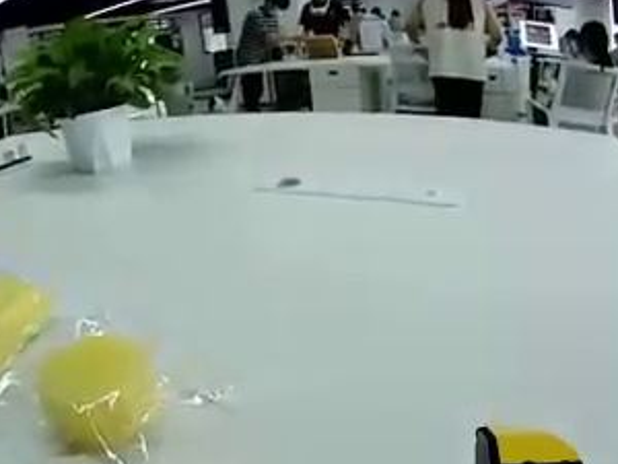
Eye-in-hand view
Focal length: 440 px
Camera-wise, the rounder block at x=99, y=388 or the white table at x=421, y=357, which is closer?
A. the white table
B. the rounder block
B. the rounder block
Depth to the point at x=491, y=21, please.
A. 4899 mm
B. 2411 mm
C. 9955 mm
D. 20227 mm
B. 2411 mm
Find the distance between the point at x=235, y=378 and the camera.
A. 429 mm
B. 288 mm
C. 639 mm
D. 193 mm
B. 288 mm
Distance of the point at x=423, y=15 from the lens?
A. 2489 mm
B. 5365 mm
A. 2489 mm
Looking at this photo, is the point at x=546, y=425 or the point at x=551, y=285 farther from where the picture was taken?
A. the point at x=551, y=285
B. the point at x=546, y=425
A. the point at x=551, y=285
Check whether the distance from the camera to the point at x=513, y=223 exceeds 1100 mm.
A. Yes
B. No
B. No
